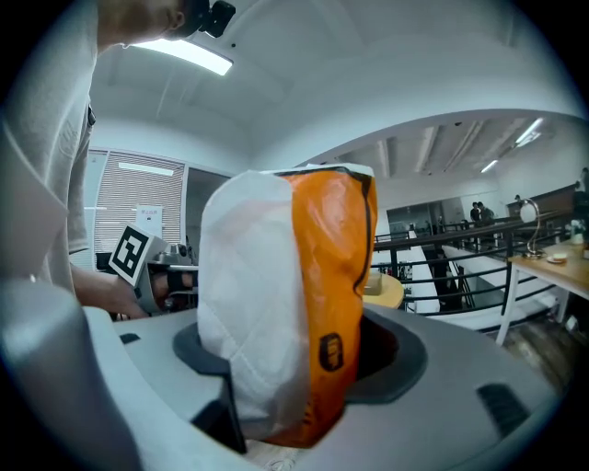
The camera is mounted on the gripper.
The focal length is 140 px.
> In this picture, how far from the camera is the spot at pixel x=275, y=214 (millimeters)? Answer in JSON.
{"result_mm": 76}
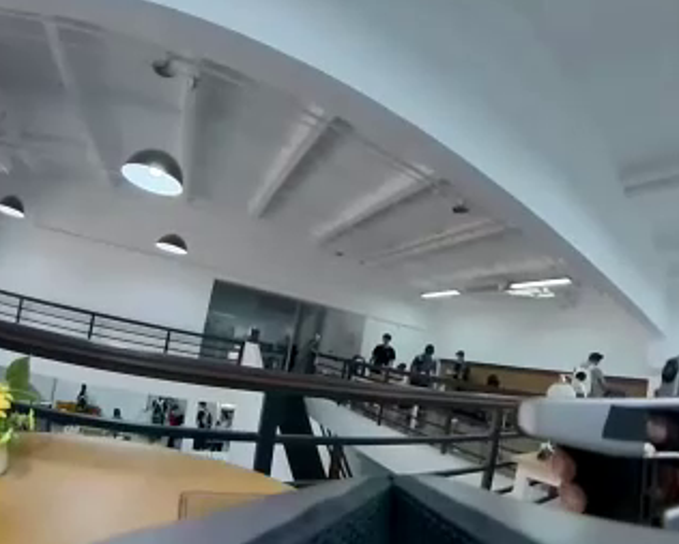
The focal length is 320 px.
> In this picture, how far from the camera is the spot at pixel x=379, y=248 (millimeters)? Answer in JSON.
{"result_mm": 6208}
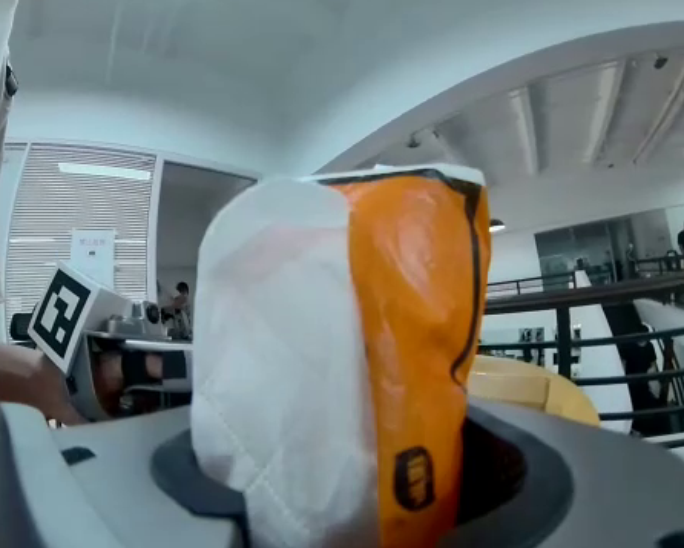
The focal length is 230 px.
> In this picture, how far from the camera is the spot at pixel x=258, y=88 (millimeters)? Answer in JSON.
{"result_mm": 2115}
